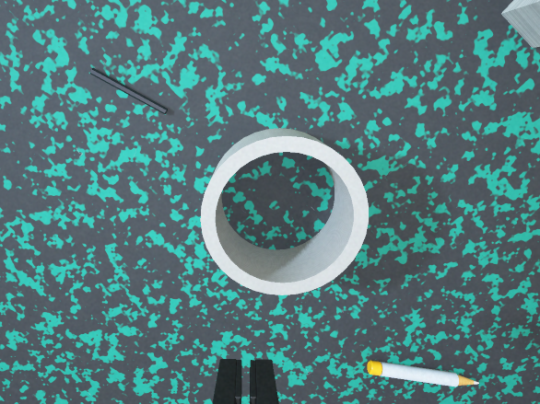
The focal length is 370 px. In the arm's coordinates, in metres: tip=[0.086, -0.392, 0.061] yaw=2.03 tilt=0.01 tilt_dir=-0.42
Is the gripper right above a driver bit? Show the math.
Driver bit: pixel (128, 90)
Where the gripper would land: (248, 239)
Error right in the image ≈ -0.074 m
Error up in the image ≈ 0.099 m
Image right, in the arm's axes = (cos(yaw), sin(yaw)) = (cos(2.03), sin(2.03)) = (-0.443, 0.896)
Image up, in the arm's axes = (-sin(yaw), cos(yaw)) = (-0.896, -0.443)
Move = error right × image right + error up × image up = -0.074 × (-0.443, 0.896) + 0.099 × (-0.896, -0.443) = (-0.056, -0.110) m
New position = tip + move = (0.086, -0.392) + (-0.056, -0.110) = (0.030, -0.502) m
Distance to move = √((-0.056)² + (-0.110)²) = 0.123 m
Lined up (within 0.02 m)? 0.123 ≥ 0.02, so no
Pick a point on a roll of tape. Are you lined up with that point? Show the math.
Roll of tape: pixel (305, 257)
Where the gripper would land: (248, 239)
Error right in the image ≈ 0.037 m
Error up in the image ≈ -0.004 m
Image right, in the arm's axes = (cos(yaw), sin(yaw)) = (cos(2.03), sin(2.03)) = (-0.443, 0.896)
Image up, in the arm's axes = (-sin(yaw), cos(yaw)) = (-0.896, -0.443)
Move = error right × image right + error up × image up = 0.037 × (-0.443, 0.896) + (-0.004) × (-0.896, -0.443) = (-0.013, 0.035) m
New position = tip + move = (0.086, -0.392) + (-0.013, 0.035) = (0.073, -0.357) m
Distance to move = √((-0.013)² + 0.035²) = 0.037 m
Lined up (within 0.02 m)? 0.037 ≥ 0.02, so no
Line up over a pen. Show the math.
Pen: pixel (417, 374)
Where the gripper would land: (248, 239)
Error right in the image ≈ 0.129 m
Error up in the image ≈ -0.105 m
Image right, in the arm's axes = (cos(yaw), sin(yaw)) = (cos(2.03), sin(2.03)) = (-0.443, 0.896)
Image up, in the arm's axes = (-sin(yaw), cos(yaw)) = (-0.896, -0.443)
Move = error right × image right + error up × image up = 0.129 × (-0.443, 0.896) + (-0.105) × (-0.896, -0.443) = (0.037, 0.162) m
New position = tip + move = (0.086, -0.392) + (0.037, 0.162) = (0.123, -0.230) m
Distance to move = √(0.037² + 0.162²) = 0.166 m
Lined up before moving (within 0.02 m)? 0.166 ≥ 0.02, so no
